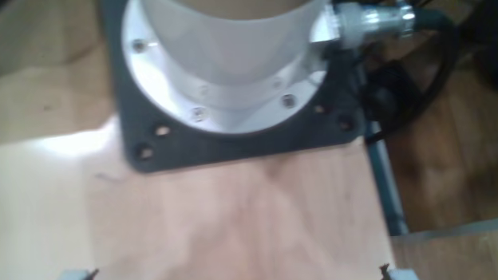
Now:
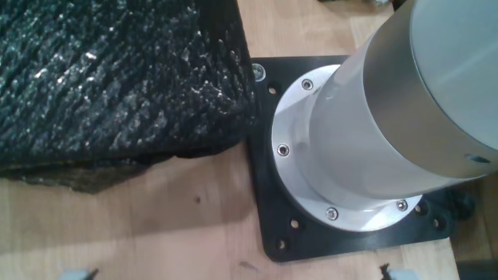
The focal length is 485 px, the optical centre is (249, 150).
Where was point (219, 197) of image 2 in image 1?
[74, 104]
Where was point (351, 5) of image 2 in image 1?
out of view
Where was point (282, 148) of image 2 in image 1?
[136, 45]
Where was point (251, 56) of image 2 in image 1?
out of view
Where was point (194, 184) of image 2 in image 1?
[44, 92]
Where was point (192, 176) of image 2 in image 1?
[43, 83]
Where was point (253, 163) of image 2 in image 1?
[113, 65]
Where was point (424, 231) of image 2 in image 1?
[325, 133]
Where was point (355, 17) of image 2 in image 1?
out of view
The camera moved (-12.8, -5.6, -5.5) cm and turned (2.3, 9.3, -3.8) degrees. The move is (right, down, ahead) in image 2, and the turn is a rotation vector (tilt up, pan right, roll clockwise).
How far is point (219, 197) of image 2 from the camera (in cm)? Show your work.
Match in image 1: (74, 104)
Lens distortion: small
Without the rotation = (74, 104) rotated by (-2.3, -9.3, 3.8) degrees = (-17, 106)
Shift in x = -17 − 219 = -236 px
Pixels from centre = -17 − 249 = -266 px
Depth = (focal length × move right − pixels from centre × move ahead) ÷ shift = (485 × (-12.8) − (-266) × (-5.5)) ÷ (-236) = (-6208 − 1463) ÷ (-236) = -7671 ÷ (-236) = 32.5 cm
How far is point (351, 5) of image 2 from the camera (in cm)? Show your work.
Match in image 1: out of view, so can't triangulate
Estimated depth ≈ 39.9 cm
